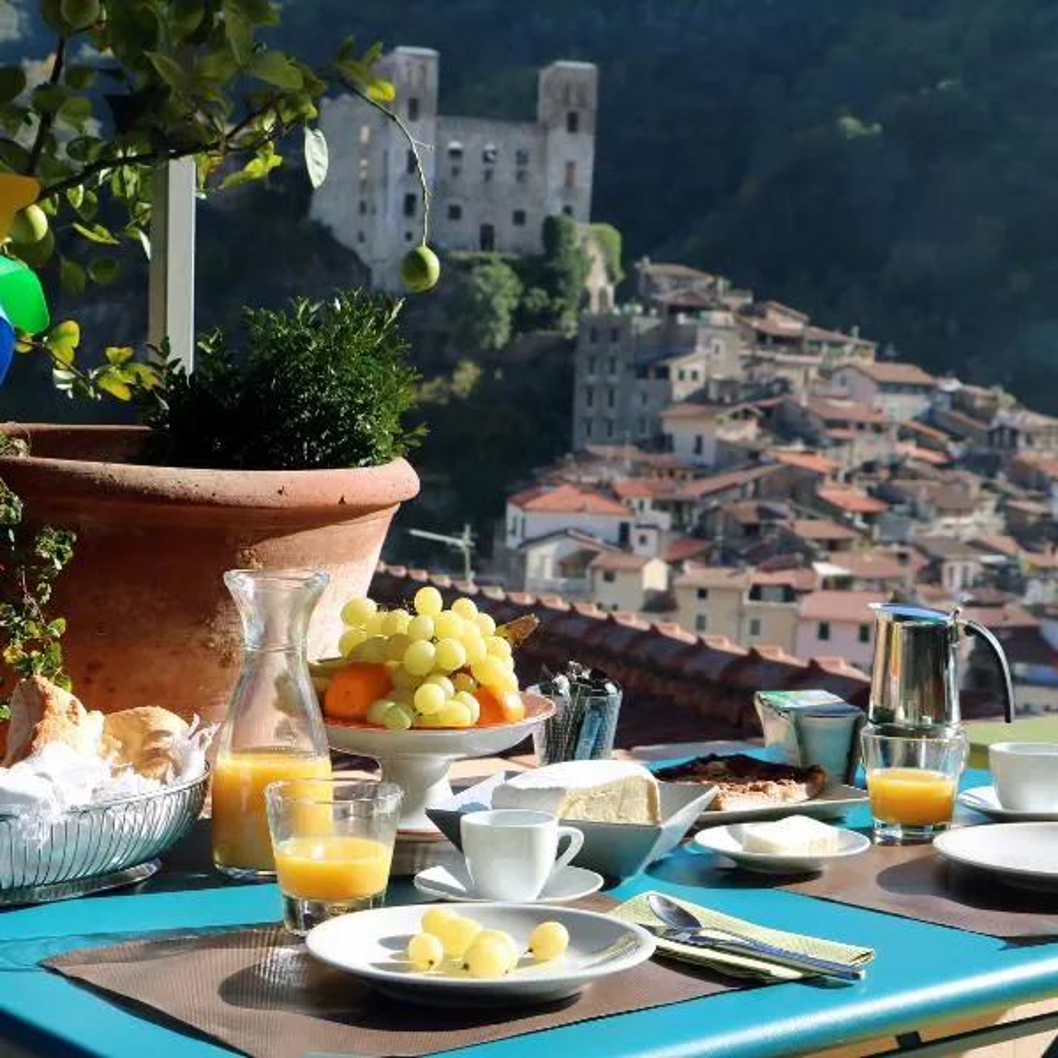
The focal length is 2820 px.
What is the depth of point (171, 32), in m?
2.28
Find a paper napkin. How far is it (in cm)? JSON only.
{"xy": [746, 931], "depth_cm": 176.2}
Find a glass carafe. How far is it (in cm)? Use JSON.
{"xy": [267, 715], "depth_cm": 191.0}
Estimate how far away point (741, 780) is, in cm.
214.5
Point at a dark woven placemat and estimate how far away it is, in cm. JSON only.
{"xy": [335, 1004], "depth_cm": 162.9}
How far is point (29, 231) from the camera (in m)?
2.42
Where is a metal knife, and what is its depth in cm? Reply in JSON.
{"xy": [759, 953], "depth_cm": 169.9}
